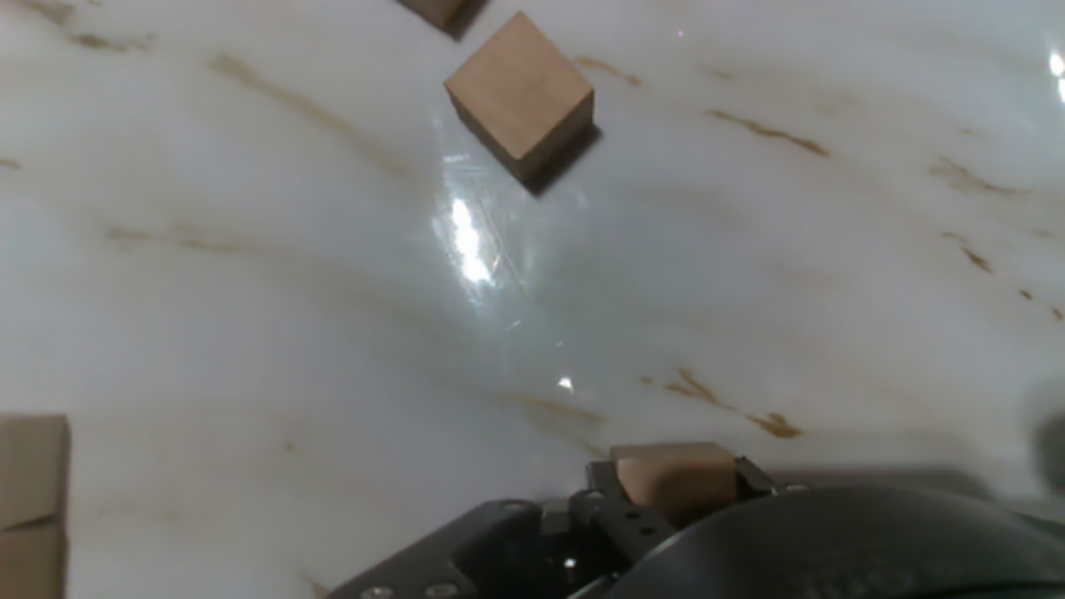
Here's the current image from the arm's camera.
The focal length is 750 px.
[request] Estimate the small tan block at (523, 94)'s real width, not how big it looks in the image. In inches, please.
[reply] Approx. 1.4 inches.
